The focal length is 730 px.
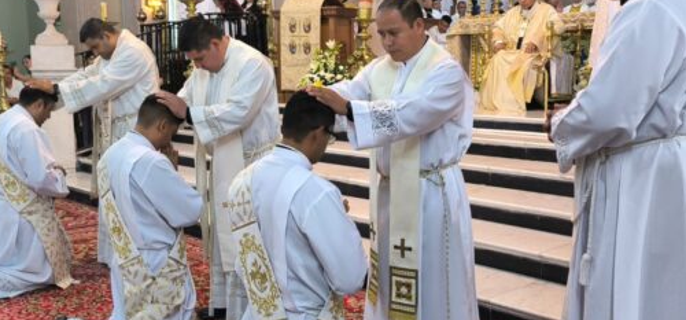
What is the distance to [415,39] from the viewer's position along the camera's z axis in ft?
10.8

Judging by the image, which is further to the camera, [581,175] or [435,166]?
[435,166]

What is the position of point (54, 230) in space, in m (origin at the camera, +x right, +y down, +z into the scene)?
(-2.08, 0.50, 5.18)

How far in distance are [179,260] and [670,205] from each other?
2.39 metres

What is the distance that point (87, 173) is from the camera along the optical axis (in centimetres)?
965

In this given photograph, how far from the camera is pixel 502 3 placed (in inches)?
605

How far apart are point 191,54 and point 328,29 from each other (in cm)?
617

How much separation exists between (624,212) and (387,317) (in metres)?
1.32

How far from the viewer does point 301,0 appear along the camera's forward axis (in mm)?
10222

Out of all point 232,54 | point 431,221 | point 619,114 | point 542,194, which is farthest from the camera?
point 542,194

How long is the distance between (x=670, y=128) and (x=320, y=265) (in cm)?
124

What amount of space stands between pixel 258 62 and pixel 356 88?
91cm

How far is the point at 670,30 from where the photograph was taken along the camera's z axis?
7.31 ft

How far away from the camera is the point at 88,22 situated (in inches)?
217

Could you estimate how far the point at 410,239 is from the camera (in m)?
3.31

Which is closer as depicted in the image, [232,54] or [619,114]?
[619,114]

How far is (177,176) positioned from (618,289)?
7.09 feet

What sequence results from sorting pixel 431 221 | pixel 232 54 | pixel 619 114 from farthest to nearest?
pixel 232 54, pixel 431 221, pixel 619 114

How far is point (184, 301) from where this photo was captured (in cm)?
381

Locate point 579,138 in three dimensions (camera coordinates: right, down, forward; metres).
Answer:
(0.77, -0.07, 2.40)

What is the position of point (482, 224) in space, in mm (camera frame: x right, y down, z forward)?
(1087, 505, 5697)

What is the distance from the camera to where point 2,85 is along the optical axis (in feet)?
22.1

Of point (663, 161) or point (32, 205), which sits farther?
point (32, 205)
